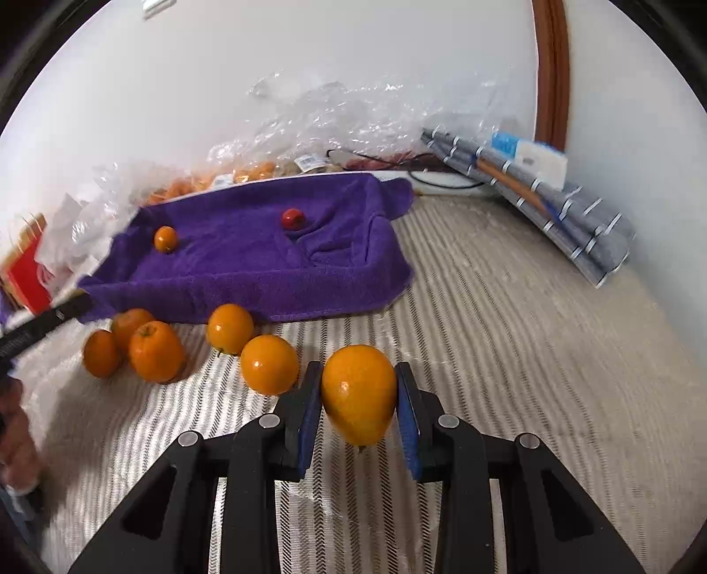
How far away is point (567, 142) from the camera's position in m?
0.37

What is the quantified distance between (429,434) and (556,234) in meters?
0.27

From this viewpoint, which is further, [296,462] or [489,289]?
[489,289]

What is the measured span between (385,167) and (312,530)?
15.94 inches

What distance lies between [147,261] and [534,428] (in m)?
0.41

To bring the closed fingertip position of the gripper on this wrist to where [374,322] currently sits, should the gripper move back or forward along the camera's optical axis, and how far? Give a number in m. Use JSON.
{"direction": "forward", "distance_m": 0.055}

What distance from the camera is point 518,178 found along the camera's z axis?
0.794 ft

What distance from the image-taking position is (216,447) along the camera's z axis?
6.3 cm

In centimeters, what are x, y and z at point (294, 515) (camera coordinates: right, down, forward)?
(-3.0, 10.0, 9.5)

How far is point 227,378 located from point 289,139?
1.345 feet

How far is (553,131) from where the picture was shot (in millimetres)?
382

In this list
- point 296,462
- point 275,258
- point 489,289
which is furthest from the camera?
point 275,258

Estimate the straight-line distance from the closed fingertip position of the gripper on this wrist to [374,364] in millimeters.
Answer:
34

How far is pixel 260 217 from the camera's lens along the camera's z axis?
30.4 centimetres

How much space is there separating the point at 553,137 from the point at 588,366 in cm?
53.1

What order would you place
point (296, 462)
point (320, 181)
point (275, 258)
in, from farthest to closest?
point (320, 181)
point (275, 258)
point (296, 462)

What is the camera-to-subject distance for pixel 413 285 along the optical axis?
0.21 meters

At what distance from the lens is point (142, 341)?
133mm

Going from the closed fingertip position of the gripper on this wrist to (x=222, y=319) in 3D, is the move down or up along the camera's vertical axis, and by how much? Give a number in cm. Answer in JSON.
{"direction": "up", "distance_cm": 2.5}

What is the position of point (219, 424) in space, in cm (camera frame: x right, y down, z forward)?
(-8.0, 7.2, 13.1)

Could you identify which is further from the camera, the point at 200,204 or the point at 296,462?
the point at 200,204

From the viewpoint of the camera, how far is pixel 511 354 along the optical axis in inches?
6.13

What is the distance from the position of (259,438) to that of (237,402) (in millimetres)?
93

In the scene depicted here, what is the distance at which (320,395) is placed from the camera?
0.10 m

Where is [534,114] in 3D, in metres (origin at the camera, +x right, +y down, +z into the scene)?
(0.382, -0.408, 0.394)

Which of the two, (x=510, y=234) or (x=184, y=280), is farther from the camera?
(x=510, y=234)

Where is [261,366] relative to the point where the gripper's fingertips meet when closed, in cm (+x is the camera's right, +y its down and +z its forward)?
(-5.2, -0.2, 0.5)
